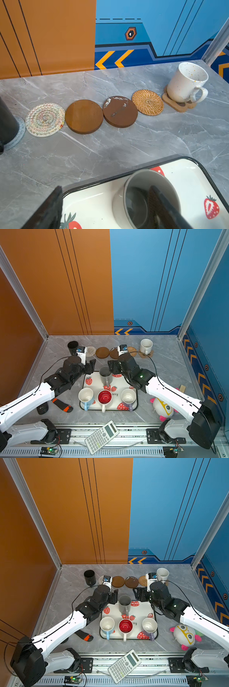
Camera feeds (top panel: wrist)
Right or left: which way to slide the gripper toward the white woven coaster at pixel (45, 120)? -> Looks like left.
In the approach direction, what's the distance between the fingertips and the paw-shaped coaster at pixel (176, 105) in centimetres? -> Approx. 35.8 centimetres.
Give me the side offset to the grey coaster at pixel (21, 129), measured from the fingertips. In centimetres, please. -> 21.5 centimetres to the left or so.
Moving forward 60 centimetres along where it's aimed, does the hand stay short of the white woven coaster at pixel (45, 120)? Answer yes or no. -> No.
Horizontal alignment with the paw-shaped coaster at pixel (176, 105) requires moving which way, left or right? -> Right, I think.
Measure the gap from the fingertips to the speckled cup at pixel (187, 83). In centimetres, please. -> approx 40.8 centimetres
